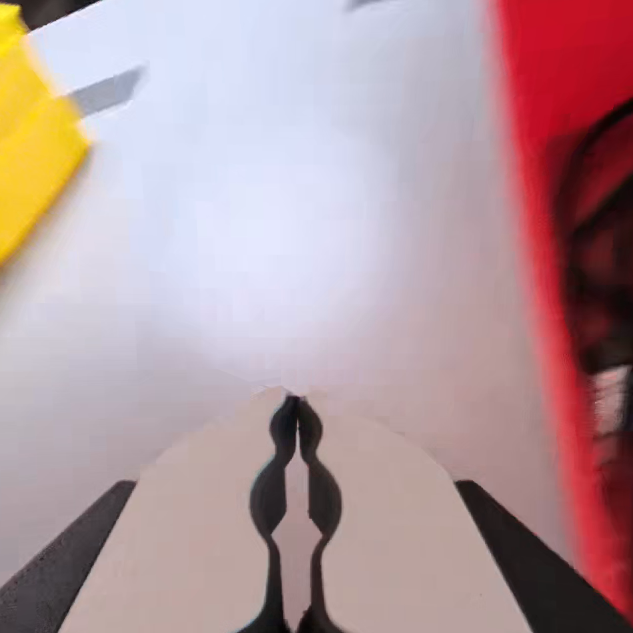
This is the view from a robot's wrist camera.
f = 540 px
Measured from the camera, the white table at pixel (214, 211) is 15 inches away.
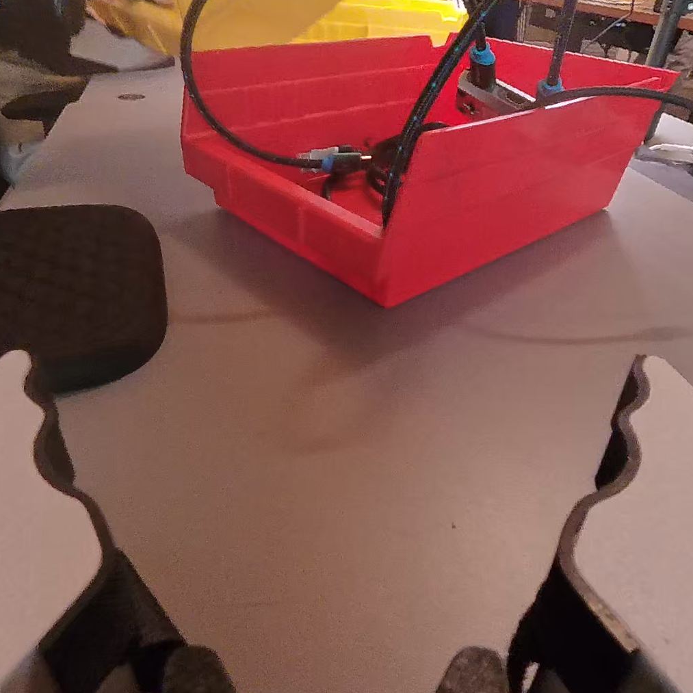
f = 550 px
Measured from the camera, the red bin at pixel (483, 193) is 13 inches away.
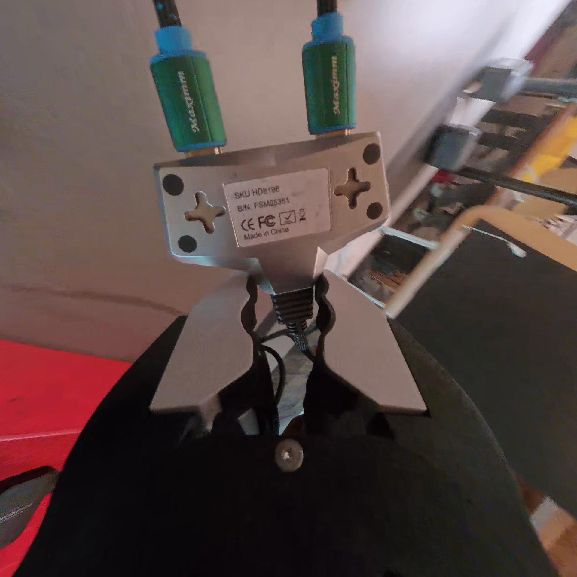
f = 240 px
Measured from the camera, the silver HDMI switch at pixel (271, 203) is 4 inches away.
